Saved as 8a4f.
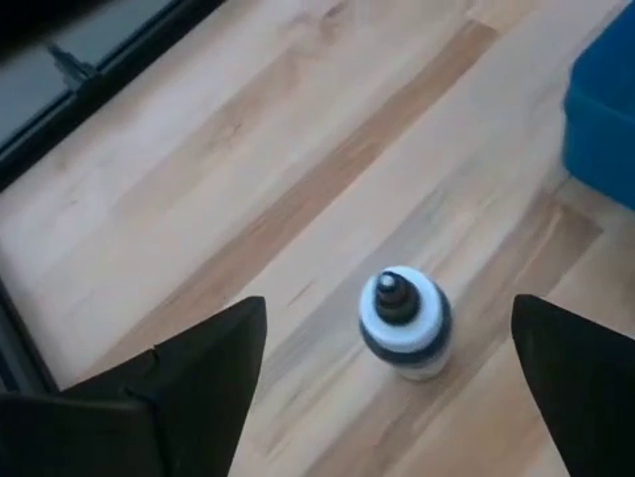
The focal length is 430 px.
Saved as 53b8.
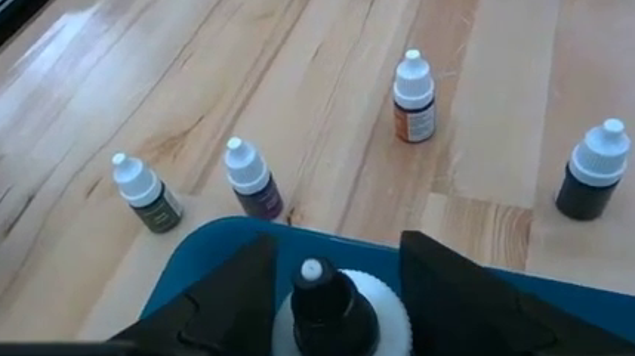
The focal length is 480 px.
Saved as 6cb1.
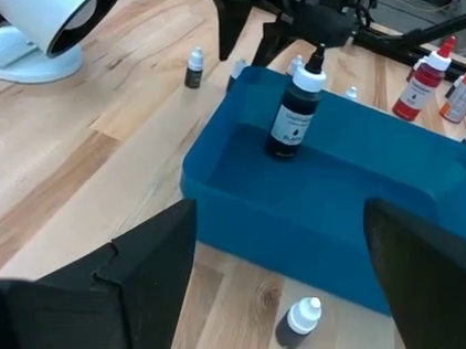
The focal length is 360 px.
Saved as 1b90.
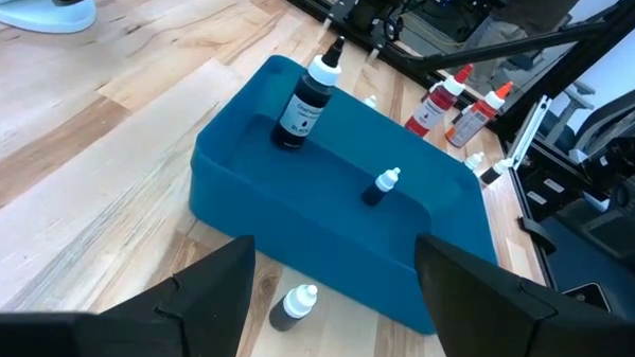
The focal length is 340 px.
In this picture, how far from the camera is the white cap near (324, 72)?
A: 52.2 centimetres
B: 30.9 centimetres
B
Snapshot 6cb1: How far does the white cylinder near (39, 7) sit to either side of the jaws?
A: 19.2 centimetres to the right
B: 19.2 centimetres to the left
B
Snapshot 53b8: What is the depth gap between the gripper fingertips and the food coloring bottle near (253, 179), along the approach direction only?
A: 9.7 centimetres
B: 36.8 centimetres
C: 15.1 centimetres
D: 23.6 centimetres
A
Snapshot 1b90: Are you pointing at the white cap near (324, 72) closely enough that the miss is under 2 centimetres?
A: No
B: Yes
A
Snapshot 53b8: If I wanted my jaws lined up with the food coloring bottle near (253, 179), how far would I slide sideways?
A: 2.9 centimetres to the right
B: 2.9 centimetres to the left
B
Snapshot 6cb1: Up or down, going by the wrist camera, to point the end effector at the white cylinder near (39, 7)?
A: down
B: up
B
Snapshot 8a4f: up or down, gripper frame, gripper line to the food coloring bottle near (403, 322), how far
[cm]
1.7 centimetres down
